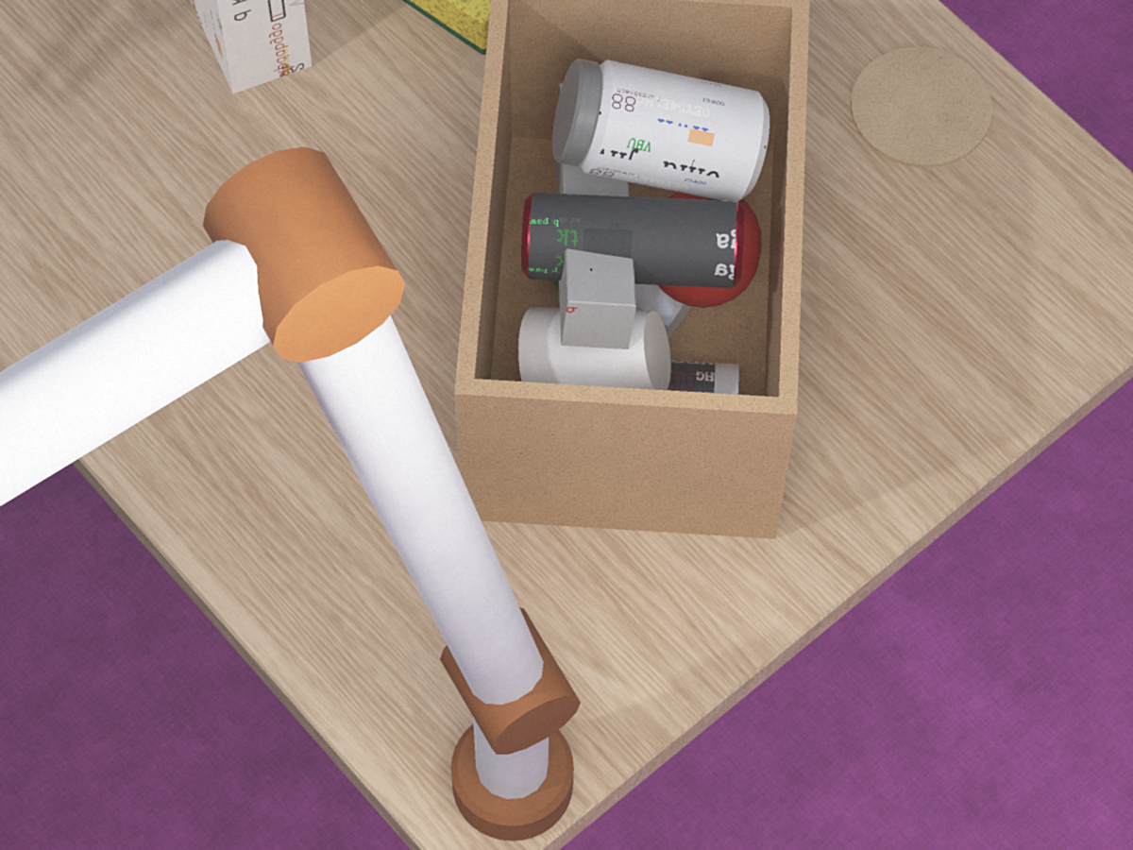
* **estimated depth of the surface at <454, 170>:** 1.93 m
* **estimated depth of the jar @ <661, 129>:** 1.72 m
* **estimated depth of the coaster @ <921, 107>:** 1.95 m
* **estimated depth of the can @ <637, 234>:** 1.71 m
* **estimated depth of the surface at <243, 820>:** 2.71 m
